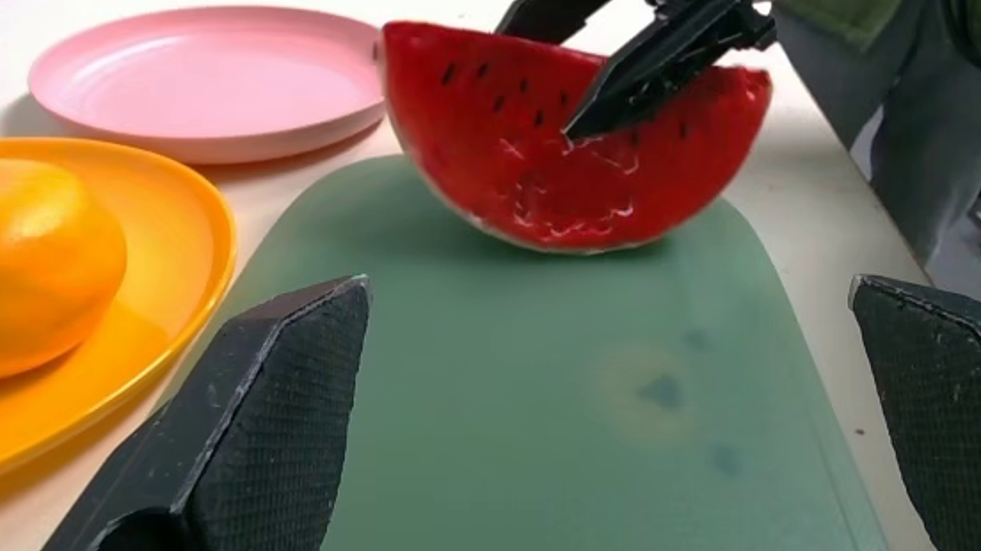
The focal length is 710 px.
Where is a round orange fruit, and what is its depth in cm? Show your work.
Position in the image: (52, 246)
Opposite edges: (52, 166), (52, 358)
Size in the image = 358 - 166 = 192 px
Physical size ≈ 6.0 cm
Depth = focal length × physical size / size in the image = 710 × 6.0 / 192 = 22.2 cm
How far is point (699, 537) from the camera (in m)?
0.192
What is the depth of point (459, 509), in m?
0.193
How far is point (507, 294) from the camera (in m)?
0.269
